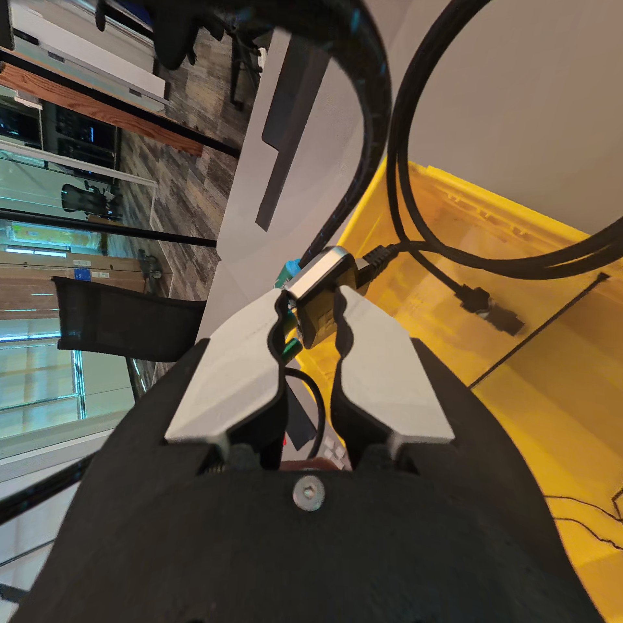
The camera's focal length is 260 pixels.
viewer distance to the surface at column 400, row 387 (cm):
7.4
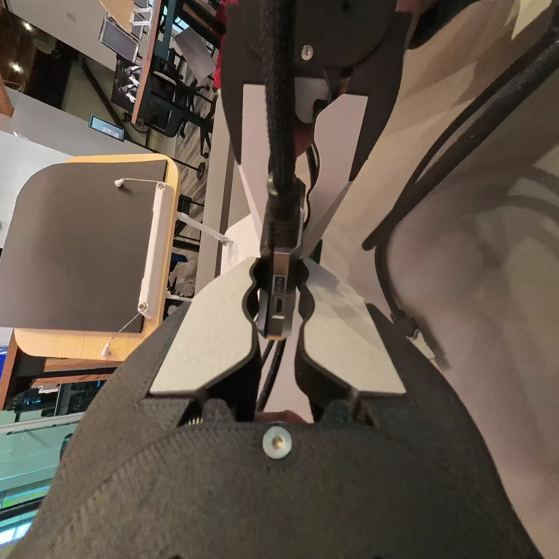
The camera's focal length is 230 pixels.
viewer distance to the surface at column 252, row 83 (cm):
12.7
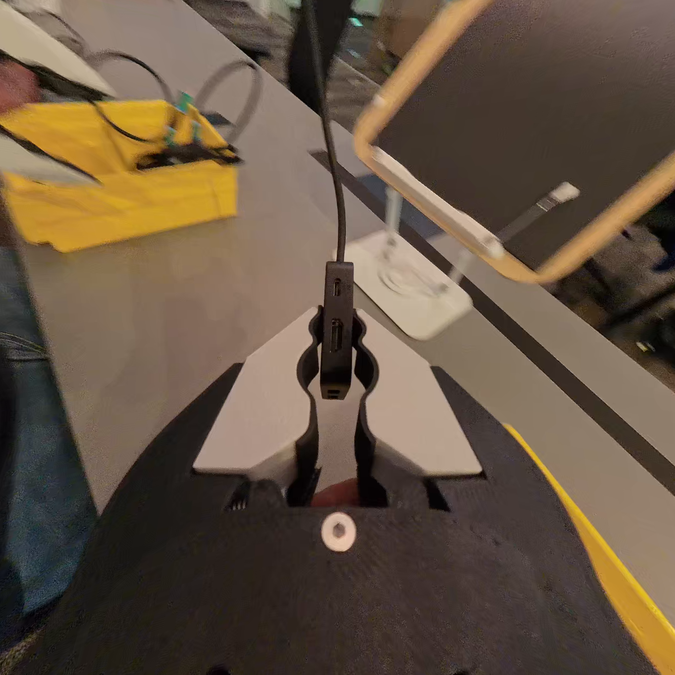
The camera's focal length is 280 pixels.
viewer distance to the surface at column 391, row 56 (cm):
335.4
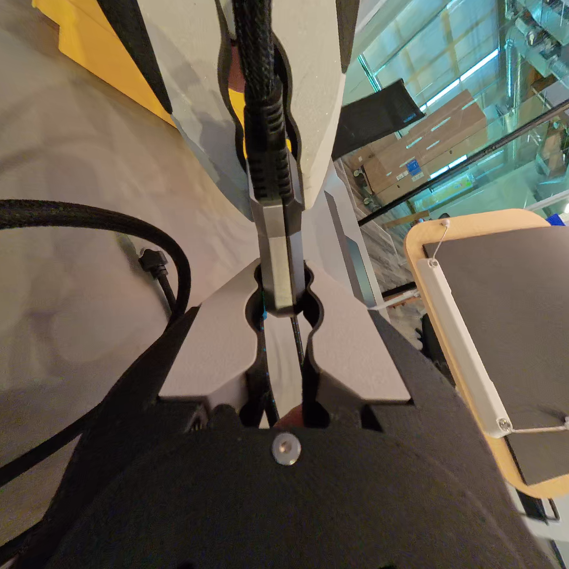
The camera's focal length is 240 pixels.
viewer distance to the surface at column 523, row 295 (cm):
31.8
